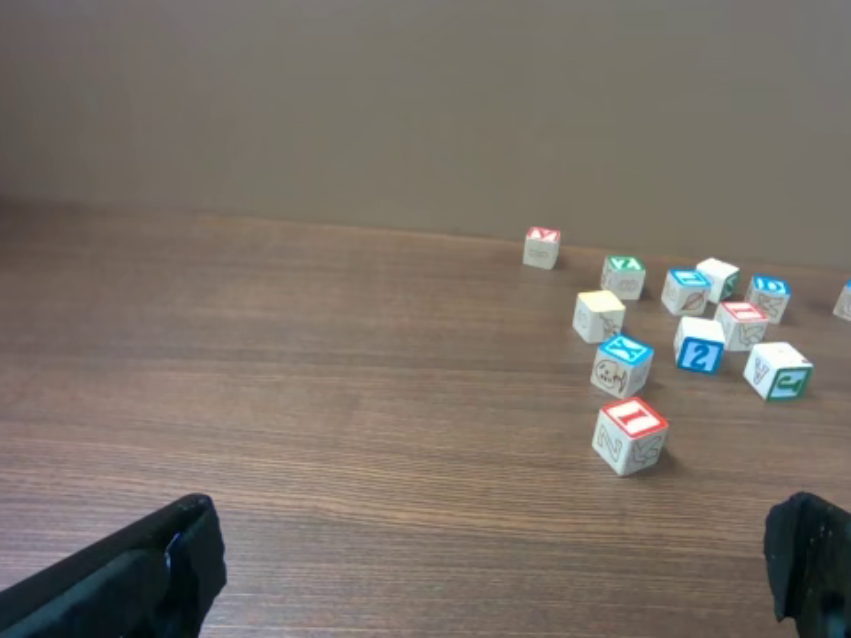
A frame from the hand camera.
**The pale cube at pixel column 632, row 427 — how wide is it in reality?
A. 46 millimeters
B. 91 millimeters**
A.

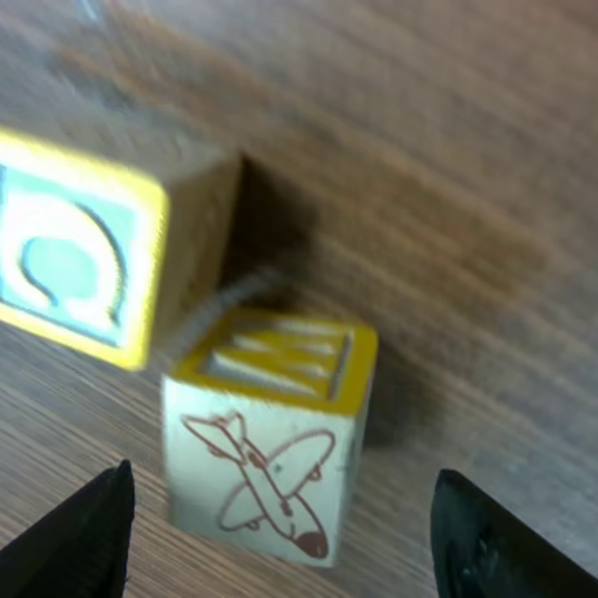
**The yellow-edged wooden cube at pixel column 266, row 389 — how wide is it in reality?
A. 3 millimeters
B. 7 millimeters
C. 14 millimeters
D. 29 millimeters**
D.

